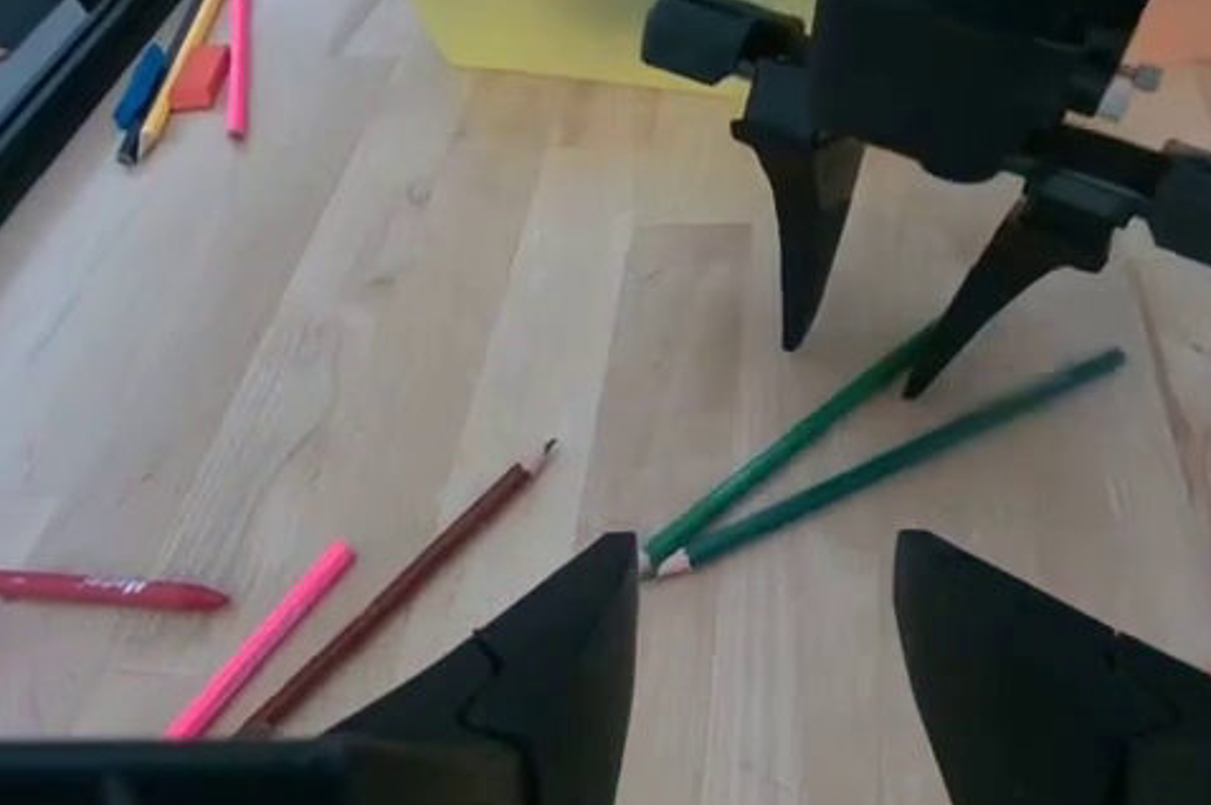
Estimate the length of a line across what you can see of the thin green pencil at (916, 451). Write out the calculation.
True span: about 17.2 cm
Endpoints: (660, 570), (1124, 355)
Span in pixels = sqrt((1124 - 660)^2 + (570 - 355)^2) = 511 px
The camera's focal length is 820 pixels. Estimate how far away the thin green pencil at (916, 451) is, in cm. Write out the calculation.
Distance = focal length * true span / span in pixels = 820 * 17.2 / 511 = 27.6 cm
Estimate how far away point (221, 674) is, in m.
0.239
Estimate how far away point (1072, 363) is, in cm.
27.6
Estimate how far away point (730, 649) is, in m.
0.234
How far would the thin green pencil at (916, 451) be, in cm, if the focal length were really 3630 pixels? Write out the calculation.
Distance = focal length * true span / span in pixels = 3630 * 17.2 / 511 = 122.2 cm
